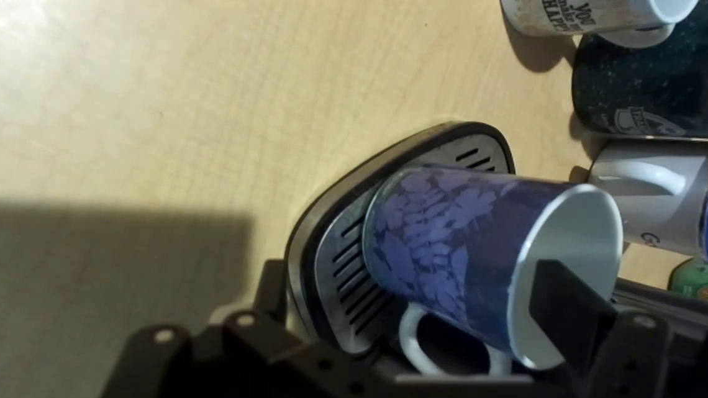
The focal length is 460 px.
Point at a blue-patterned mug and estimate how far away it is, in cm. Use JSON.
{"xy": [463, 227], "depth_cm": 18.0}
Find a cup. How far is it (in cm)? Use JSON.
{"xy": [634, 22], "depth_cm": 24.9}
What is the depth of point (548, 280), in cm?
14.8
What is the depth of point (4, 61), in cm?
16.0
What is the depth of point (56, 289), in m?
0.185
